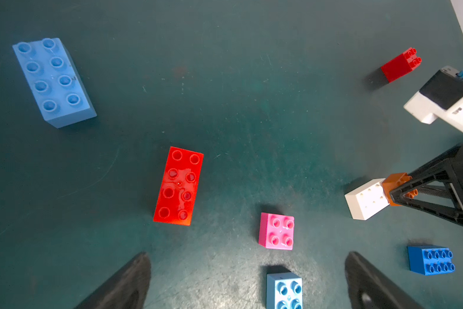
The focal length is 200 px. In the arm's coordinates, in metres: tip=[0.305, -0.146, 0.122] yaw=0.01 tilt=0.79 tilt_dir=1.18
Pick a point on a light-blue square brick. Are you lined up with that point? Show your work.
Light-blue square brick: pixel (285, 295)
Going straight down, the gripper lands at: (207, 237)
Offset right in the picture ≈ 0.074 m
Offset up in the picture ≈ -0.052 m
Picture right, in the arm's axes = (cos(yaw), sin(yaw)) = (cos(0.01), sin(0.01)) = (1.000, 0.010)
Picture up, in the arm's axes = (-sin(yaw), cos(yaw)) = (-0.010, 1.000)
Move = offset right × picture right + offset up × picture up = 0.074 × (1.000, 0.010) + (-0.052) × (-0.010, 1.000) = (0.075, -0.051) m
New position = tip + move = (0.305, -0.146) + (0.075, -0.051) = (0.380, -0.197) m
Length of the move = √(0.075² + (-0.051)²) = 0.091 m
Lined up (within 0.02 m)? 0.091 ≥ 0.02, so no
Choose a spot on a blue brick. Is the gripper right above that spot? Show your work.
Blue brick: pixel (430, 260)
Going straight down, the gripper lands at: (207, 237)
Offset right in the picture ≈ 0.311 m
Offset up in the picture ≈ -0.041 m
Picture right, in the arm's axes = (cos(yaw), sin(yaw)) = (cos(0.01), sin(0.01)) = (1.000, 0.010)
Picture up, in the arm's axes = (-sin(yaw), cos(yaw)) = (-0.010, 1.000)
Move = offset right × picture right + offset up × picture up = 0.311 × (1.000, 0.010) + (-0.041) × (-0.010, 1.000) = (0.311, -0.038) m
New position = tip + move = (0.305, -0.146) + (0.311, -0.038) = (0.616, -0.184) m
Length of the move = √(0.311² + (-0.038)²) = 0.313 m
Lined up (within 0.02 m)? 0.313 ≥ 0.02, so no
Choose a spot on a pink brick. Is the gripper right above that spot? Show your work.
Pink brick: pixel (276, 230)
Going straight down, the gripper lands at: (207, 237)
Offset right in the picture ≈ 0.066 m
Offset up in the picture ≈ 0.004 m
Picture right, in the arm's axes = (cos(yaw), sin(yaw)) = (cos(0.01), sin(0.01)) = (1.000, 0.010)
Picture up, in the arm's axes = (-sin(yaw), cos(yaw)) = (-0.010, 1.000)
Move = offset right × picture right + offset up × picture up = 0.066 × (1.000, 0.010) + 0.004 × (-0.010, 1.000) = (0.066, 0.005) m
New position = tip + move = (0.305, -0.146) + (0.066, 0.005) = (0.371, -0.141) m
Length of the move = √(0.066² + 0.005²) = 0.066 m
Lined up (within 0.02 m)? 0.066 ≥ 0.02, so no
